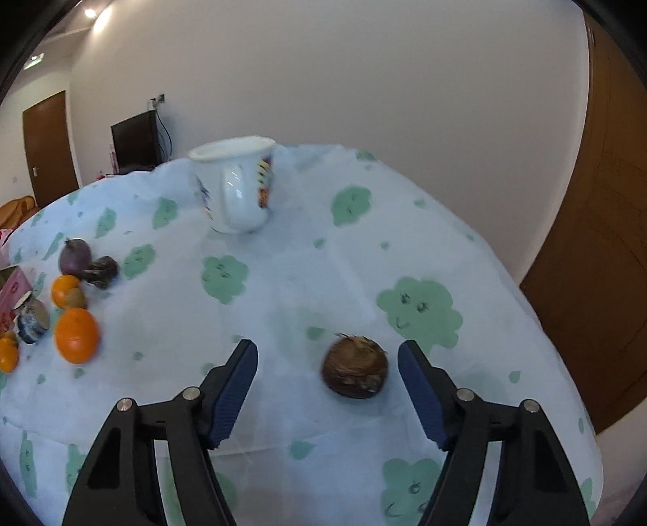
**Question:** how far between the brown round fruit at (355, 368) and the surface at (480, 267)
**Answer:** 11.5 centimeters.

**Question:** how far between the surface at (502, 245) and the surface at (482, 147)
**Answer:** 50.6 centimeters.

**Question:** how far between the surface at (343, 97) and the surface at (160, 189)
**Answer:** 95.1 centimeters.

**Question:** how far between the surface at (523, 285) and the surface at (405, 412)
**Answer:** 133.8 centimeters.

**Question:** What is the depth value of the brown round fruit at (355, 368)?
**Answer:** 13.0 centimeters.

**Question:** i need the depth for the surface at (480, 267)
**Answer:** 15.6 centimeters.

